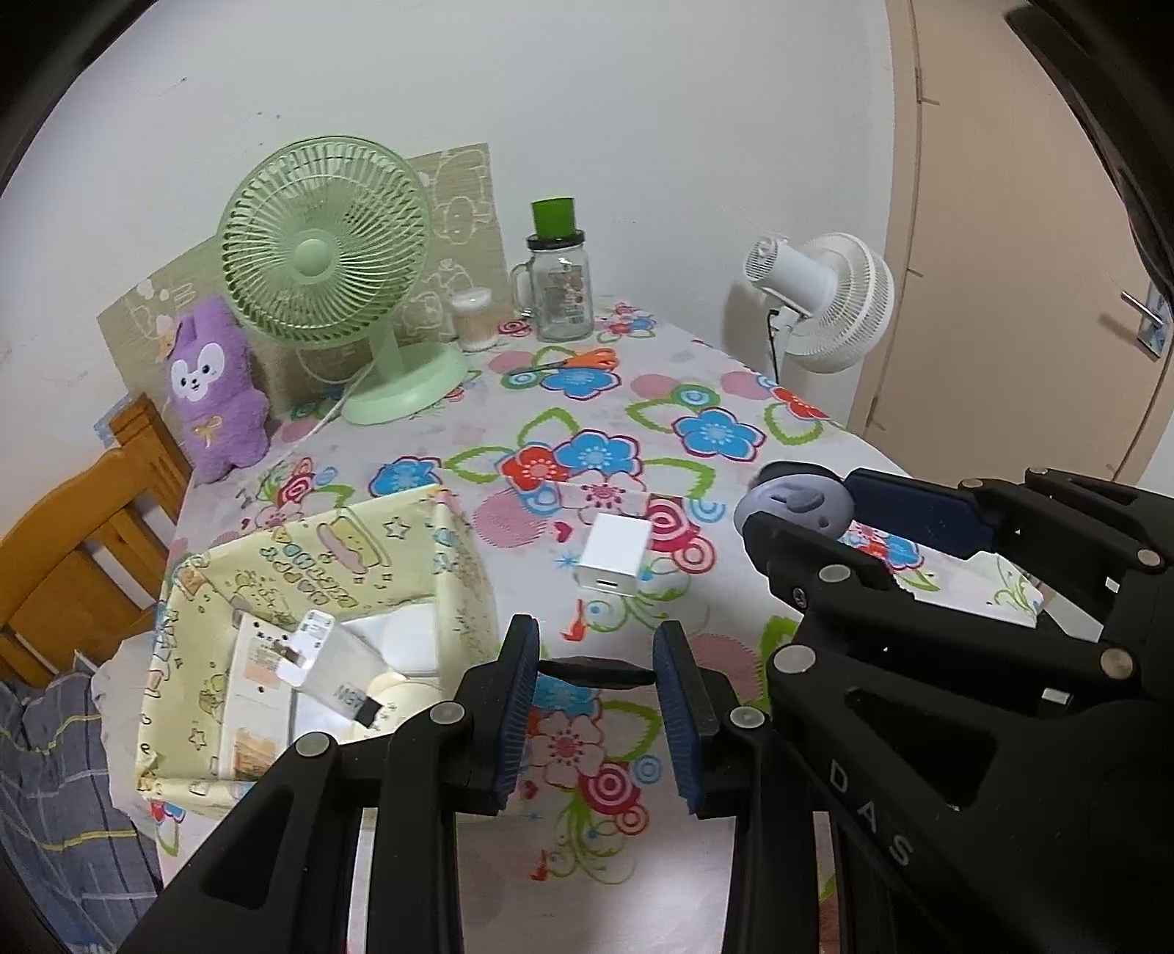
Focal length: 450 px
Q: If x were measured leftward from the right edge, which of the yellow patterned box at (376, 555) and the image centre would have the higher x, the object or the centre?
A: the object
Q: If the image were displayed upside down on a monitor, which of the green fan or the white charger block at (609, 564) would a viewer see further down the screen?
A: the green fan
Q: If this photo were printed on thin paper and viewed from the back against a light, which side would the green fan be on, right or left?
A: right
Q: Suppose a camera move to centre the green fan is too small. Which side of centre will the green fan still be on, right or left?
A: left
